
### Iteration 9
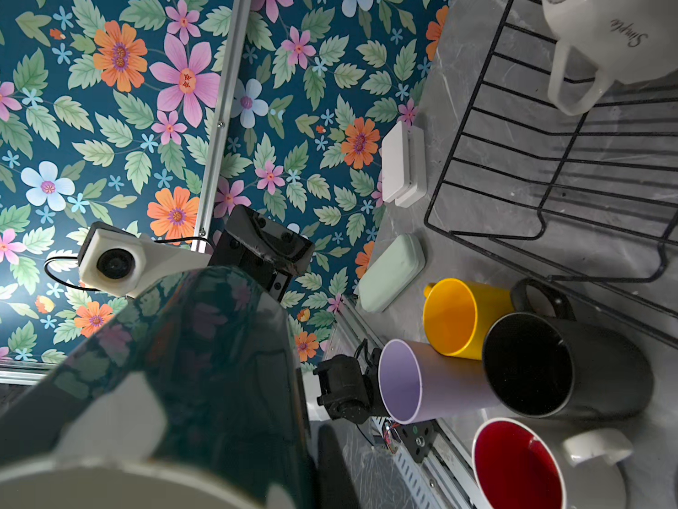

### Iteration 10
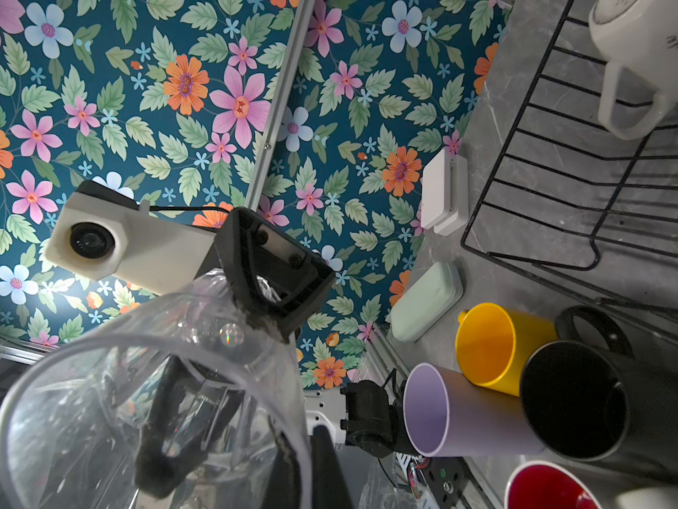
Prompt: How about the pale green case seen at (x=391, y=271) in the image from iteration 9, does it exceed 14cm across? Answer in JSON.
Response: {"estimate": false}

